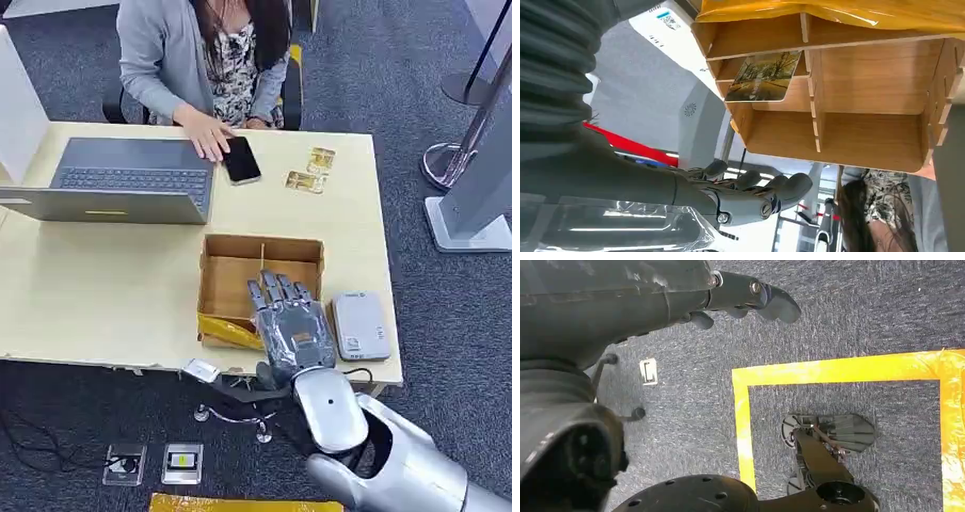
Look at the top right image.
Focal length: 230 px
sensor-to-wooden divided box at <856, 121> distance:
10.1 inches.
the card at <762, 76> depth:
7.5 inches.
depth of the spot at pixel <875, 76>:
8.6 inches.
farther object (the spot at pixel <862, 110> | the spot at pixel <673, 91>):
The spot at pixel <673, 91>.
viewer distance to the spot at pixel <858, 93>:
9.4 inches.
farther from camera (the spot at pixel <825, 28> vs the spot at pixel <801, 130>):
The spot at pixel <801, 130>.
